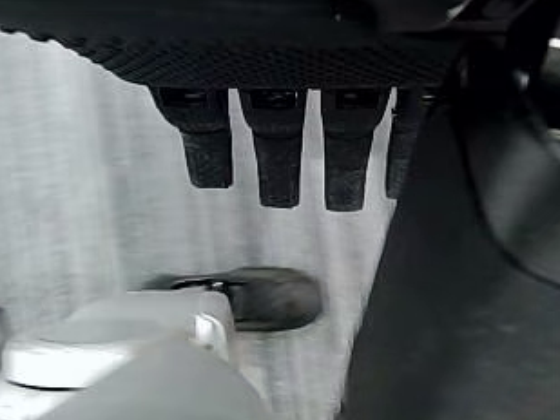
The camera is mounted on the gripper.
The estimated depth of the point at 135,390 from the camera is 6.6in.
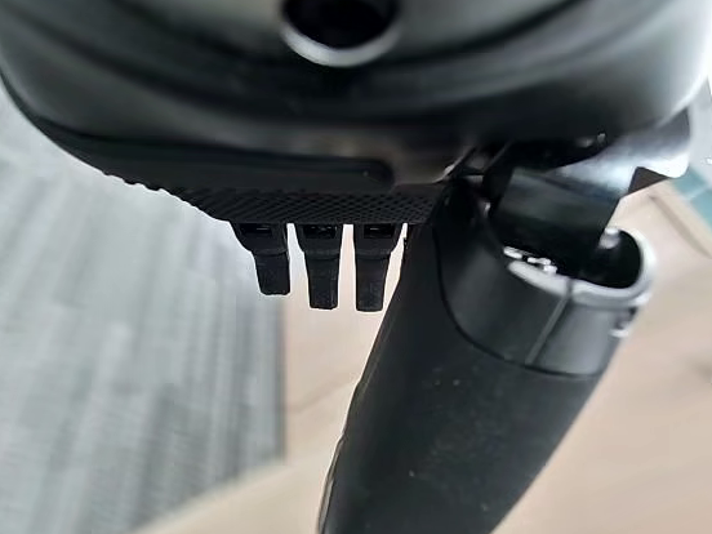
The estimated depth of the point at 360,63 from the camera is 2.0in.
